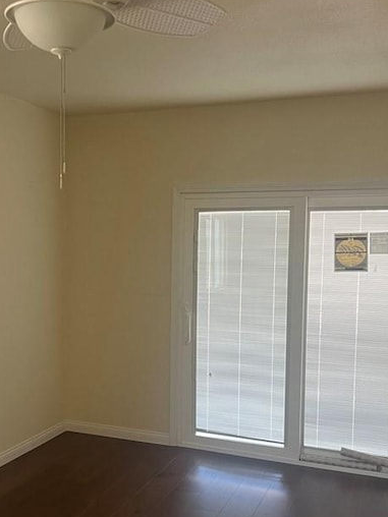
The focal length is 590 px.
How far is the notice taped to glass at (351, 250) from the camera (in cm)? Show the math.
Edge pixels: (351, 233), (351, 272)
Real size ≈ 27.4 cm
Apparent size = 272 − 233 = 39 px
Distance = focal length × real size / apparent size = 590 × 27.4 / 39 = 414.5 cm
